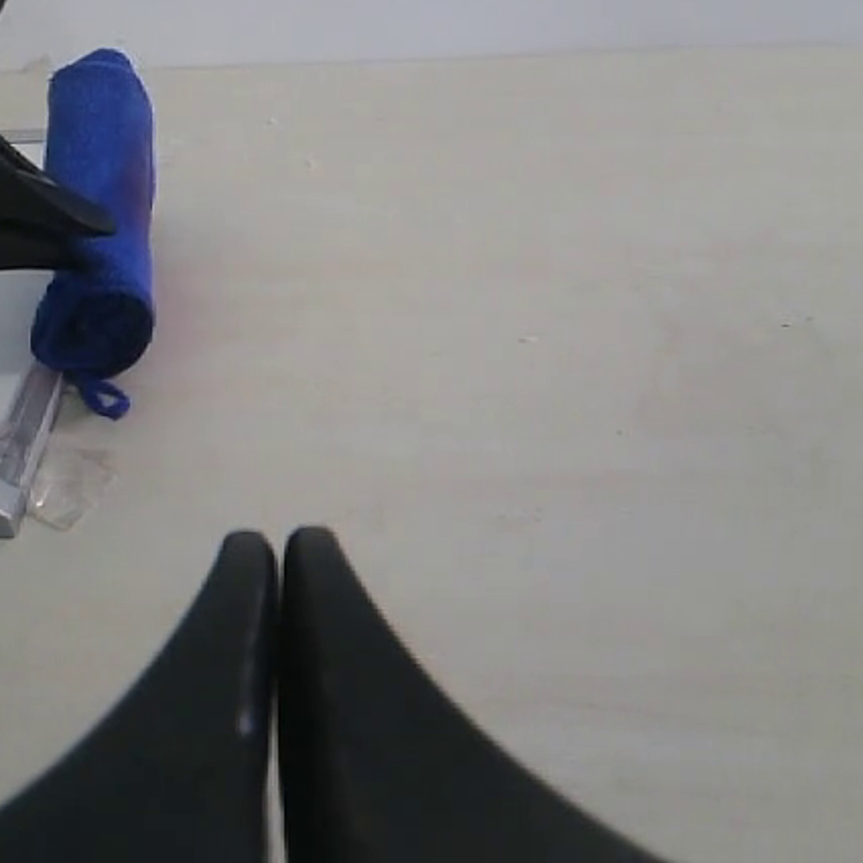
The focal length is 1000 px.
You're looking through the wrist camera. How would you move to aim straight at the blue cloth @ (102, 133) (cm)? Digits only. Positive means right and down. -7.7, -0.2
Is the blue cloth still farther away than 20 centimetres along the line the tool tip is pointing? yes
